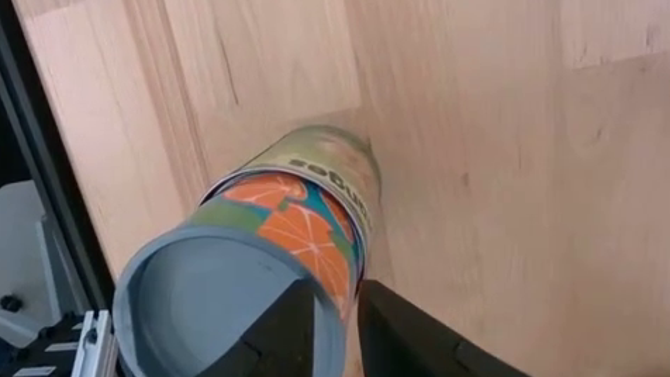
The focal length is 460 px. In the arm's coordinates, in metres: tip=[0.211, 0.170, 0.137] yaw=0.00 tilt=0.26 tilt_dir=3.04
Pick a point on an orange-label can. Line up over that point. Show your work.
Orange-label can: pixel (272, 253)
Spot straight below the gripper: (362, 242)
Gap right in the picture: about -0.016 m
Gap up in the picture: about 0.011 m (measured parallel to the ground, though from here the point appears below the landing spot)
Picture right, in the arm's axes = (cos(yaw), sin(yaw)) = (cos(0.00), sin(0.00)) = (1.000, 0.000)
Picture up, in the arm's axes = (-sin(yaw), cos(yaw)) = (0.000, 1.000)
Move = gap right * picture right + gap up * picture up = -0.016 * (1.000, 0.000) + 0.011 * (0.000, 1.000) = (-0.016, 0.011) m
New position = tip + move = (0.211, 0.170) + (-0.016, 0.011) = (0.195, 0.181) m
Distance to move = sqrt((-0.016)^2 + 0.011^2) = 0.019 m
Lined up already (within 0.02 m)? 0.019 < 0.02, so yes
